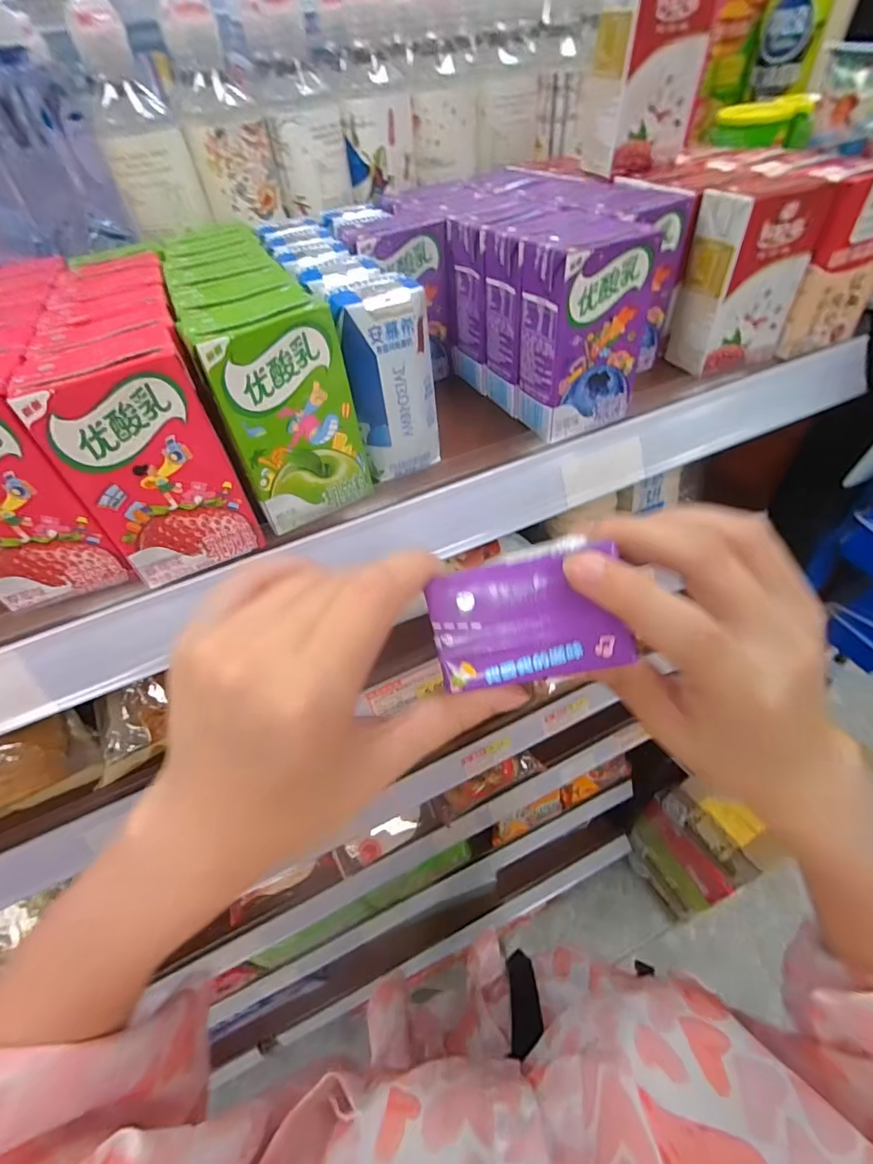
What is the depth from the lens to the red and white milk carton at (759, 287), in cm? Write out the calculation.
Edge pixels: (763, 176), (715, 375)
True span across the line of sight ≈ 14.2 cm
Apparent span = √((763 - 715)² + (375 - 176)²) = 205 px
Focal length ≈ 490 px
Depth = focal length × true span / apparent span = 490 × 14.2 / 205 = 33.9 cm
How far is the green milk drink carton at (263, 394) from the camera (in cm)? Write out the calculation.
Edge pixels: (239, 300), (336, 511)
True span across the line of sight ≈ 12.4 cm
Apparent span = √((336 - 239)² + (511 - 300)²) = 232 px
Depth = focal length × true span / apparent span = 490 × 12.4 / 232 = 26.2 cm
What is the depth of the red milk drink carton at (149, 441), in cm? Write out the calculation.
Edge pixels: (75, 347), (184, 577)
True span across the line of sight ≈ 12.4 cm
Apparent span = √((184 - 75)² + (577 - 347)²) = 255 px
Depth = focal length × true span / apparent span = 490 × 12.4 / 255 = 23.8 cm
